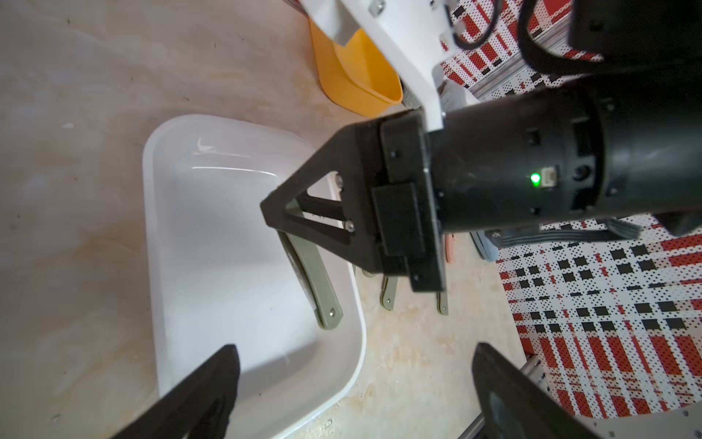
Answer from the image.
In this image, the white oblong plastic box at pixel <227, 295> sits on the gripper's left.
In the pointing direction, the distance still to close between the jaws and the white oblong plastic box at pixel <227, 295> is 12 cm.
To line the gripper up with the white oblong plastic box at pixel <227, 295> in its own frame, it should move 12 cm left and 8 cm down.
